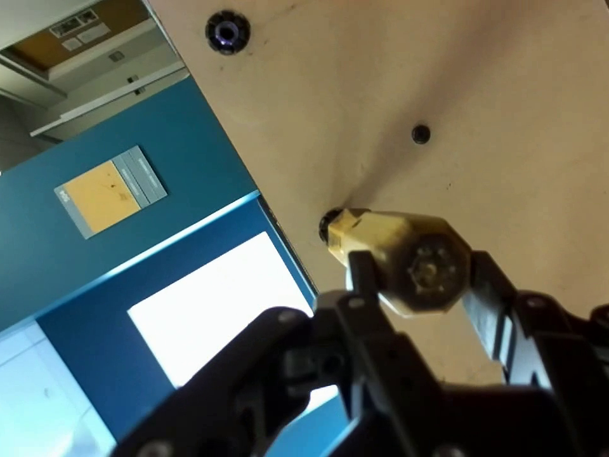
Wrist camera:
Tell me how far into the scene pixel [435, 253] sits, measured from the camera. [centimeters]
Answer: 15
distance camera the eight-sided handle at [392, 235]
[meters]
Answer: 0.16
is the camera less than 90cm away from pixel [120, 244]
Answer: No.
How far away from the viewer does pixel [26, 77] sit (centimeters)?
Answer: 395
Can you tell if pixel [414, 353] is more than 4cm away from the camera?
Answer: Yes.
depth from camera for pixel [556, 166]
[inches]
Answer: 13
